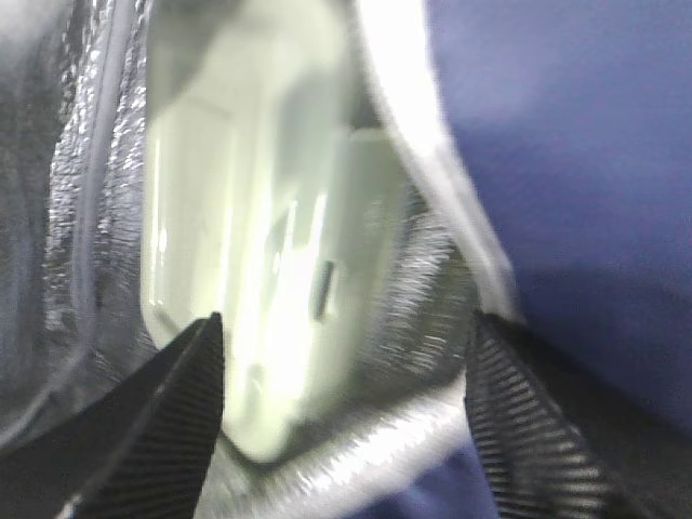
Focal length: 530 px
I need the depth offset of pixel [545, 391] relative to pixel [92, 477], please. I need it in inches. Tell me briefly.
Roughly 0.8 inches farther from the camera.
I need the depth offset of pixel [104, 408] relative to pixel [621, 484], please. I need it in inches. Tell me briefly.
Roughly 0.8 inches farther from the camera.
Depth to pixel [138, 426], please. I need it in inches. Tell me briefly.
Looks like 3.0 inches.
Along the viewing direction, how far away is pixel [133, 494] in inches? Tell me briefly.
About 2.8 inches.
pixel [639, 494] further than 3.5 inches from cam
Return a boolean.
false
Estimate, in the real 3D scene, the distance from pixel [545, 391] to pixel [639, 494]. I need it in inches. Tell me briefly.
Around 1.0 inches, point to point.
Pixel [104, 408] is how far from pixel [92, 477] in inches? Tell me briefly.
About 0.8 inches, straight-line.
